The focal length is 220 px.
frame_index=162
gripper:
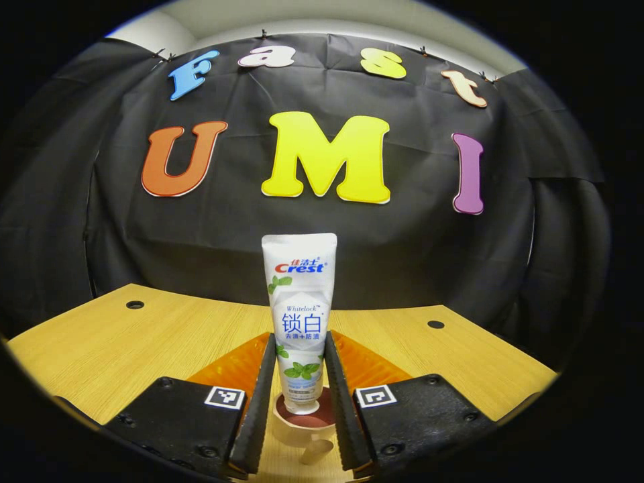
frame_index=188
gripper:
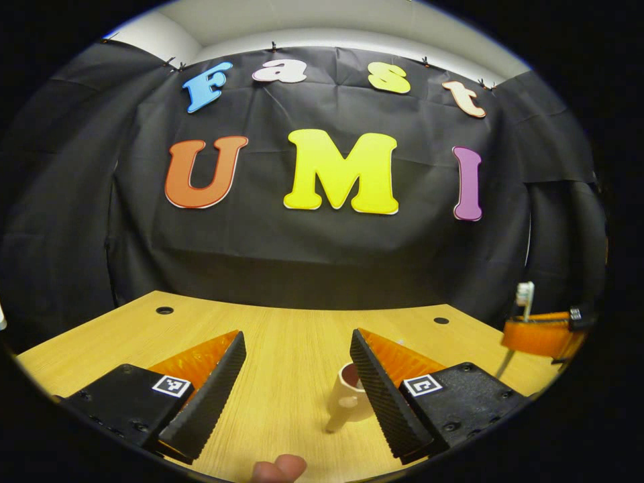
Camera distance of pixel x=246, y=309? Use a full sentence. Judging by eye, pixel x=246, y=309 is 56 cm from the camera.
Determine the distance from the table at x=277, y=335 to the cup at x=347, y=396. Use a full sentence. distance from the table at x=277, y=335 to the cup at x=347, y=396 is roughly 28 cm
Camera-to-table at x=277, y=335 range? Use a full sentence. The z-distance from the camera to the table at x=277, y=335 is 43 cm.
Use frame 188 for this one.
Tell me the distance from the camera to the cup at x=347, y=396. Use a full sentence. The z-distance from the camera to the cup at x=347, y=396 is 18 cm.
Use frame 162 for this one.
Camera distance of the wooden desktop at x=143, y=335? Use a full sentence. Relative to the camera, the wooden desktop at x=143, y=335 sits at a depth of 27 cm.
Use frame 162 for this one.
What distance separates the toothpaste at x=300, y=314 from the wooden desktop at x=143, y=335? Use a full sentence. The wooden desktop at x=143, y=335 lies at a distance from the toothpaste at x=300, y=314 of about 40 cm.
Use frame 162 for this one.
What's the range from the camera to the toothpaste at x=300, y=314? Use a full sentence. In camera coordinates, the toothpaste at x=300, y=314 has a depth of 10 cm.
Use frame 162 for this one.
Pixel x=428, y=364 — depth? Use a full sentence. The estimated depth of pixel x=428, y=364 from the camera is 30 cm.
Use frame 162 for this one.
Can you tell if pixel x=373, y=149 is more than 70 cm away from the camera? No.
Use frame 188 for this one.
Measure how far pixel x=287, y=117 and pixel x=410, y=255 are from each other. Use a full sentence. Measured in 3D, the distance from pixel x=287, y=117 to pixel x=410, y=255 is 65 cm.
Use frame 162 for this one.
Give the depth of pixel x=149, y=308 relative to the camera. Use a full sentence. Seen from the camera, pixel x=149, y=308 lies at a depth of 38 cm.
